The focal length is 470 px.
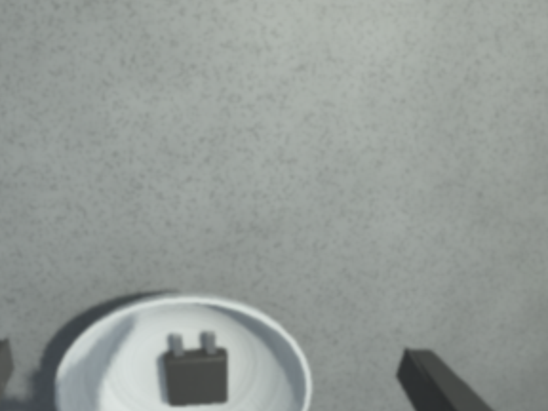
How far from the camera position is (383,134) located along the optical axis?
29.5 cm

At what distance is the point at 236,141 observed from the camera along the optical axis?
277 millimetres

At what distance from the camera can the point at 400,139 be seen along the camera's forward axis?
0.299 meters

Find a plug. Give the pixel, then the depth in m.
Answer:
[196,373], 0.304 m

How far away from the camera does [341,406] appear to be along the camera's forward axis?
37.0 cm

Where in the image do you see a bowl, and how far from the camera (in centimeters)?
(132,394), 31.8 centimeters

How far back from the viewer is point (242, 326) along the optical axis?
30.8 centimetres

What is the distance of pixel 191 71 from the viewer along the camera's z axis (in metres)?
0.258

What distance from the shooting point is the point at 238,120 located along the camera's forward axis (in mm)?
273

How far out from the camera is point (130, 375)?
0.312 meters
